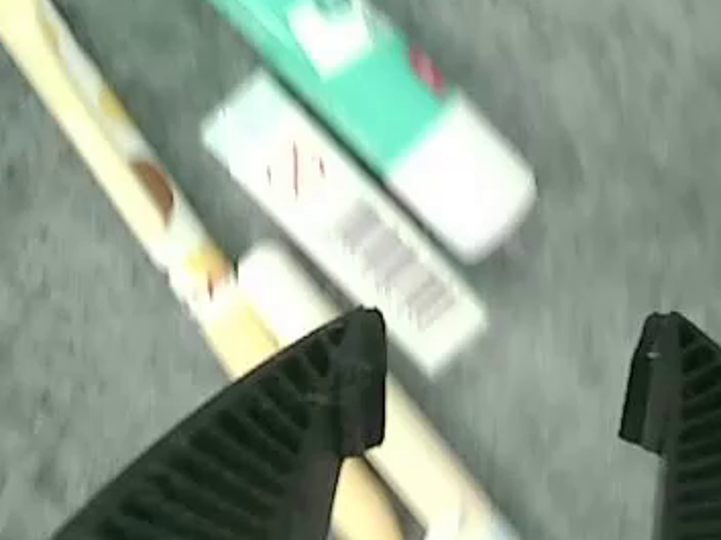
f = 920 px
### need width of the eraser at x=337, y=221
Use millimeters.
18 millimeters

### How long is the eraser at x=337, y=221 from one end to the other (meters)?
0.067 meters

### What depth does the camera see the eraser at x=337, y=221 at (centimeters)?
16.6 centimeters

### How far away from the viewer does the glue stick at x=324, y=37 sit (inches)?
6.2 inches

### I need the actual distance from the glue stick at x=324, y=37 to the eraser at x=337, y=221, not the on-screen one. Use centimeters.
3.3 centimeters

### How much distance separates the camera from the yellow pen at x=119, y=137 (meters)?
0.167 meters

